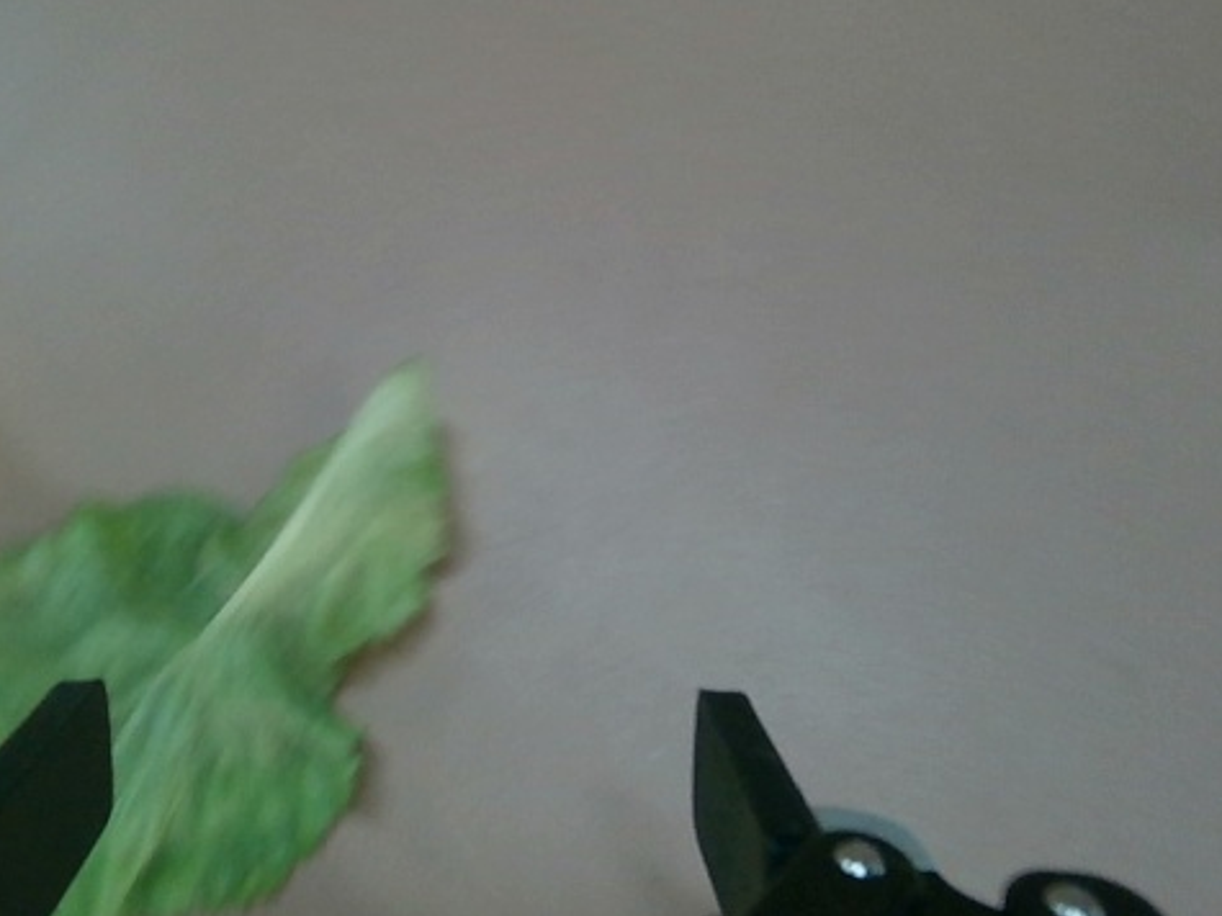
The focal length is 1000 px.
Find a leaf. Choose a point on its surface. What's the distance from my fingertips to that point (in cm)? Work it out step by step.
Where the fingertips would meet: pixel (411, 711), depth ≈ 16.4 cm
Leaf: pixel (222, 621), depth ≈ 25.7 cm
Ahead = object depth - fingertip depth = 25.7 - 16.4 = 9.3 cm
Right of the fingertips ≈ -5.5 cm
Down from the fingertips ≈ 1.1 cm
Distance = √(ahead² + right² + down²) = √(9.3² + (-5.5)² + 1.1²) = 10.9 cm
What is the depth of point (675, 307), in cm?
29.2
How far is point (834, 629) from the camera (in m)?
0.251
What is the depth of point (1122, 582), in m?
0.244
